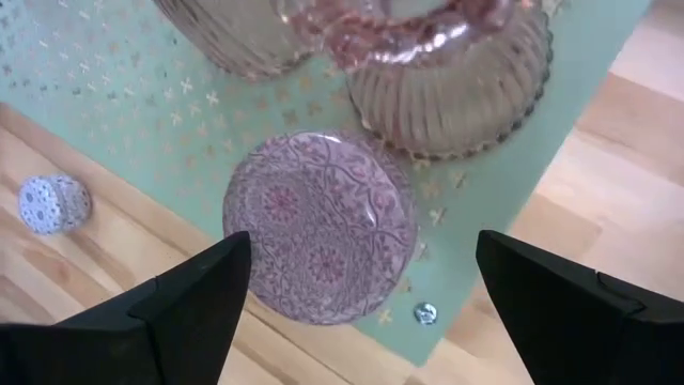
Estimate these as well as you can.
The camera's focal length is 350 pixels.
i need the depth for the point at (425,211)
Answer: ~13.2 cm
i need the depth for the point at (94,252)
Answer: ~39.2 cm
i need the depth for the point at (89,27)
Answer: ~17.4 cm
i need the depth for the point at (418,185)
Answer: ~13.1 cm
